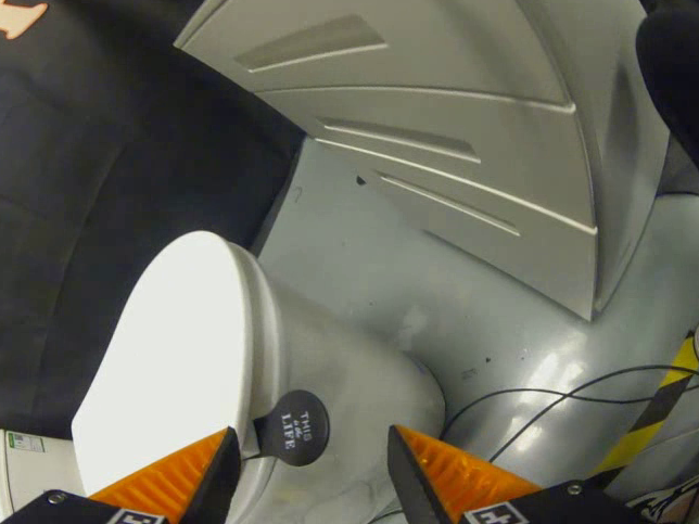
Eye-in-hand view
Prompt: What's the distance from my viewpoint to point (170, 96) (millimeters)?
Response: 838

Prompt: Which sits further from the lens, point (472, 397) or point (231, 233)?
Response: point (231, 233)

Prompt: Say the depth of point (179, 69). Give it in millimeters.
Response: 828

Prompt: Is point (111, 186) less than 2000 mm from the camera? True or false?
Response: True.

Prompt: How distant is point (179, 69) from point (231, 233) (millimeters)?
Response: 637

